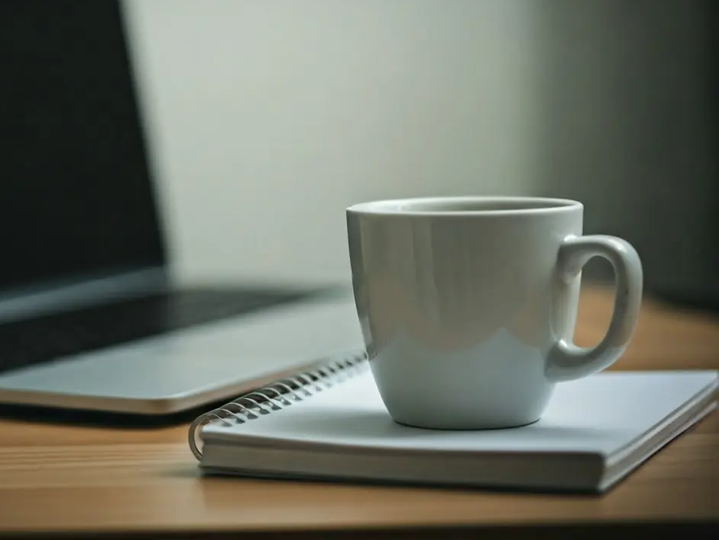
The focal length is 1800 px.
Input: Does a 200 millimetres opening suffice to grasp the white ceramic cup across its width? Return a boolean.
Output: true
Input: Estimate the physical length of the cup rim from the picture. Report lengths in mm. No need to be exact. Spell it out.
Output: ninety millimetres
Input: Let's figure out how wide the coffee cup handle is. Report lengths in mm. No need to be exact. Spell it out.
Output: thirty-two millimetres
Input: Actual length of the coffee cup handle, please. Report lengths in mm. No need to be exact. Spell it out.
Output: fifty-one millimetres
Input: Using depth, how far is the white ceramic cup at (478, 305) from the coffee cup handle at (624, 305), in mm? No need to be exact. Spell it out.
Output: fifty-four millimetres
